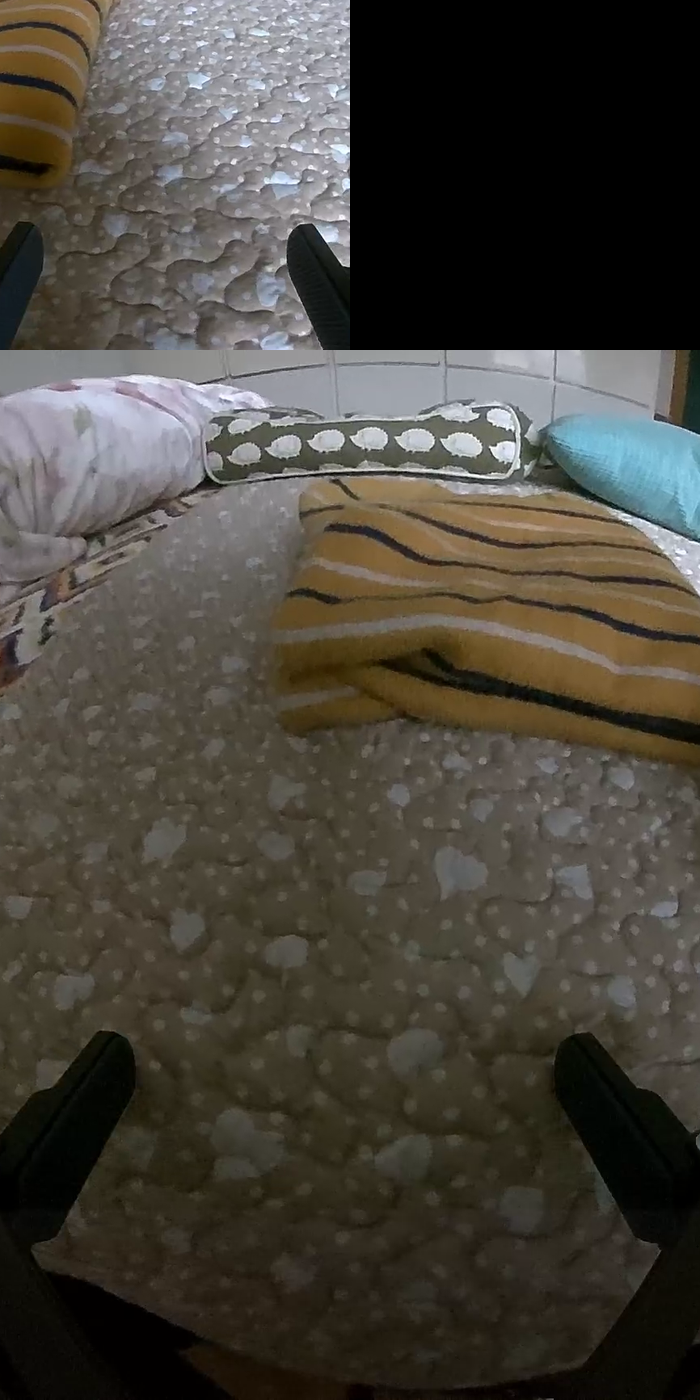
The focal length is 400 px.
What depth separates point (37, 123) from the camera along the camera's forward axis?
167 mm

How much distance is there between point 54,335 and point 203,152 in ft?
0.394

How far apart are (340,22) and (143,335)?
0.340 meters

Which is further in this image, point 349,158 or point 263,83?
point 263,83

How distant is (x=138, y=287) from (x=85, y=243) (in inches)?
1.23

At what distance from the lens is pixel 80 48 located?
0.202m

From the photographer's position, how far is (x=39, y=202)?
7.21 inches

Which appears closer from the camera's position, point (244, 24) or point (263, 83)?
point (263, 83)

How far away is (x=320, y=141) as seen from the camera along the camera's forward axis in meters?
0.223

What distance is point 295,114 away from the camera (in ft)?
0.784

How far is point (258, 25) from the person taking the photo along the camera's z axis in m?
0.331

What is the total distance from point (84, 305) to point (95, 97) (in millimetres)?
136

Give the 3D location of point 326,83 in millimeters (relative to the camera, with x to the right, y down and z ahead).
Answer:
(109, -63, 265)

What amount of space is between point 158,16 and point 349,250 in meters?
0.250

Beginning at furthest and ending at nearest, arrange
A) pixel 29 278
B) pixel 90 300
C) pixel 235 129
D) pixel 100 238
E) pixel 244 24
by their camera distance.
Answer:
1. pixel 244 24
2. pixel 235 129
3. pixel 100 238
4. pixel 90 300
5. pixel 29 278

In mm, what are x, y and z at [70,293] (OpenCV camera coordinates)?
(-41, 48, 152)

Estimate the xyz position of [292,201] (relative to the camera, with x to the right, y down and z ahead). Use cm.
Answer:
(5.7, 1.4, 19.1)

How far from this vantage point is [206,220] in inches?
7.15

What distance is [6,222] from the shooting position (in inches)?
6.84

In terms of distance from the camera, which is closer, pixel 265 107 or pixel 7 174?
pixel 7 174

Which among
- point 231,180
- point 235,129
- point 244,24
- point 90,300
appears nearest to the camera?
point 90,300

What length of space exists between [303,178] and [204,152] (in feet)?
0.179

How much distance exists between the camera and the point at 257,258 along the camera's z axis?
0.170m
